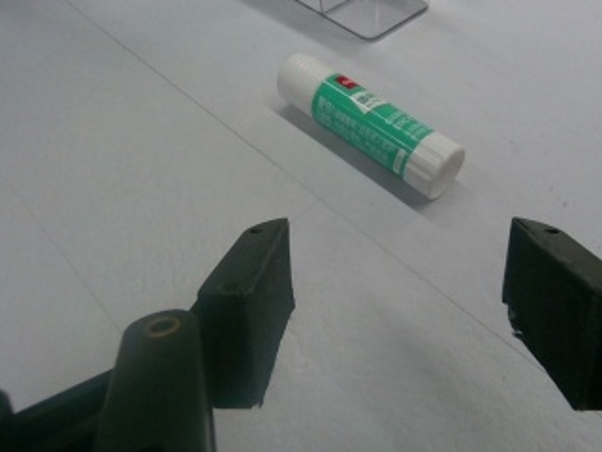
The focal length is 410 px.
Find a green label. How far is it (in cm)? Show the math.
Pixel: (369, 123)
Edge pixels: (352, 145), (381, 100)
Size in pixels = √((381 - 352)² + (145 - 100)²) = 54 px
True size ≈ 2.3 cm
Depth = focal length · true size / size in pixels = 410 · 2.3 / 54 = 17.5 cm
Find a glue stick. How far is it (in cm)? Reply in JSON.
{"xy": [409, 147], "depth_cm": 16.8}
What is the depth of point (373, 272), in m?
0.16
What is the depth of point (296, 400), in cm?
13.8
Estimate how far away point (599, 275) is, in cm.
7.2
